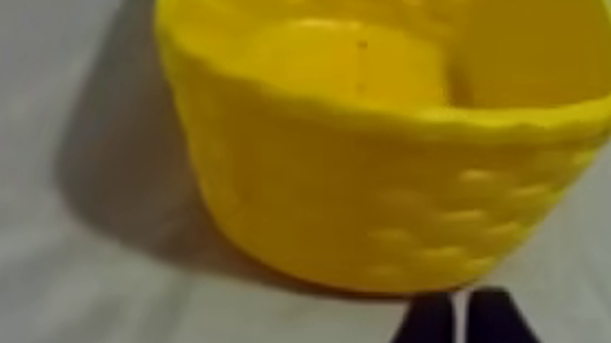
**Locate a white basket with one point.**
not in frame

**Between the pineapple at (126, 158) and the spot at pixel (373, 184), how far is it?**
not in this picture

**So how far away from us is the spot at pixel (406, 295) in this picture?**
368 millimetres

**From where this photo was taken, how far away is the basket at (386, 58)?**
496 millimetres

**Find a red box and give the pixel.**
not in frame

